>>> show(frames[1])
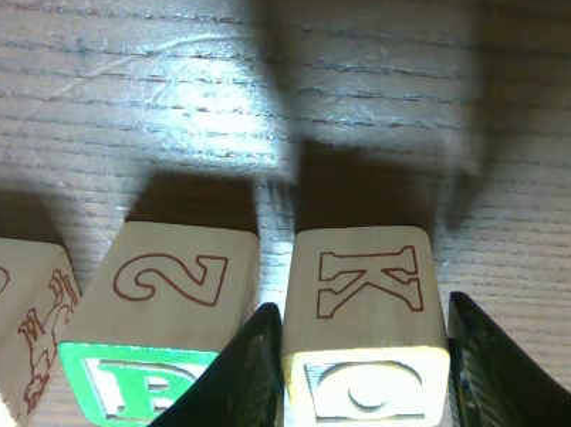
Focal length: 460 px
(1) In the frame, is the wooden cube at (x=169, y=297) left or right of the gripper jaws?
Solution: Left
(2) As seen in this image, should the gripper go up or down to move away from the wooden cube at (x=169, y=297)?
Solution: Down
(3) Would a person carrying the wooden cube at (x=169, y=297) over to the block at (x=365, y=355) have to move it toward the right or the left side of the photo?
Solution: Right
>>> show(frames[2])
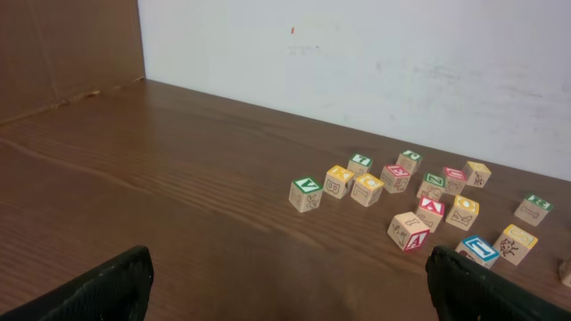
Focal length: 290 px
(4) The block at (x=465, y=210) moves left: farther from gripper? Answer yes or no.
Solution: No
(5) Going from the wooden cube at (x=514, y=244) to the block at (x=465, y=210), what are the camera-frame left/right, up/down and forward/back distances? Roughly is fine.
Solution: Left: 3 cm; up: 3 cm; forward: 4 cm
